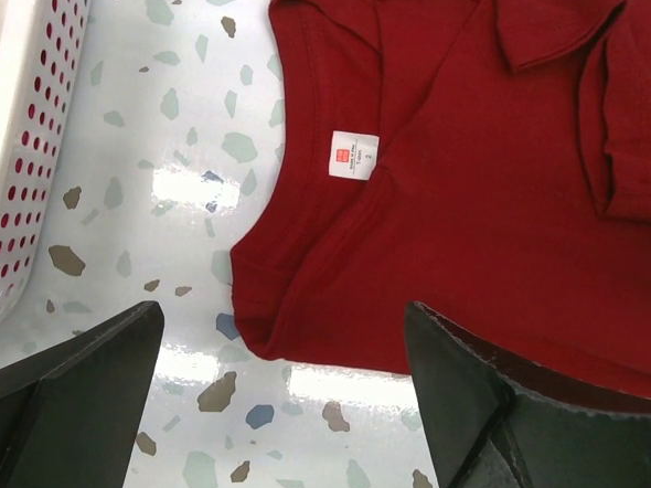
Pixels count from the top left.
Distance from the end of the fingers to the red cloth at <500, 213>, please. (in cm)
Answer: roughly 15.2 centimetres
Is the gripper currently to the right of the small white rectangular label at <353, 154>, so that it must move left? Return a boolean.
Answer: false
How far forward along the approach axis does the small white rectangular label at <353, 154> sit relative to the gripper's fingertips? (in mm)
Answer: roughly 111 millimetres
